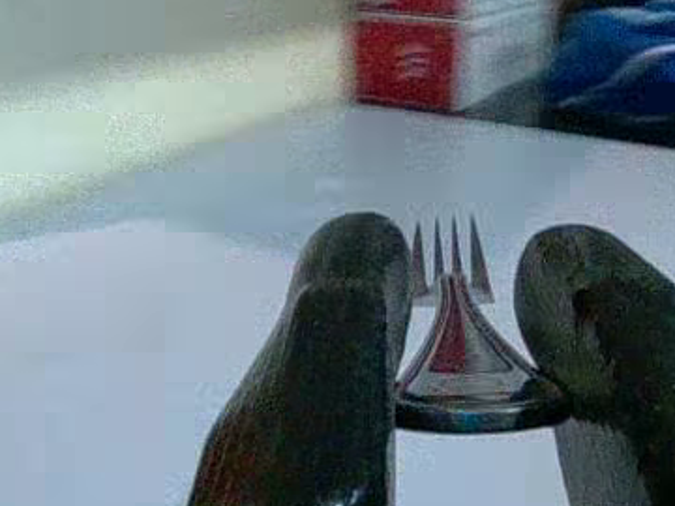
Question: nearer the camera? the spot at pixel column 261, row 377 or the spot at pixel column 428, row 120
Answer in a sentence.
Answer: Between the spot at pixel column 261, row 377 and the spot at pixel column 428, row 120, the lens is nearest to the spot at pixel column 261, row 377.

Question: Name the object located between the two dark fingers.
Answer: A metal fork

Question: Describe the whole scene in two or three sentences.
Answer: A pair of dark, worn gripper fingers holds a silver fork with its tines pointing away from the camera. Below and beyond it is a plain white surface with a bright patch at the upper left. In the blurry background there is a red and white boxy object, with something shiny and blue at the upper right.

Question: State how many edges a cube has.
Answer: Twelve

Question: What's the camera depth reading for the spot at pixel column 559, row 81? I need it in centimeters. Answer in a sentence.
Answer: The spot at pixel column 559, row 81 lies at roughly 83.3cm from the camera.

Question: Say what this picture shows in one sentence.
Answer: Two dark gripper fingers are holding a shiny metal fork above a white surface.

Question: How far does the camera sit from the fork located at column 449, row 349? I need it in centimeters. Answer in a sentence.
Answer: The depth of the fork located at column 449, row 349 is 9.9cm.

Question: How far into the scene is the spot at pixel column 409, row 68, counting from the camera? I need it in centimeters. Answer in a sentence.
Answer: The camera sees the spot at pixel column 409, row 68 at a depth of 84.9cm.

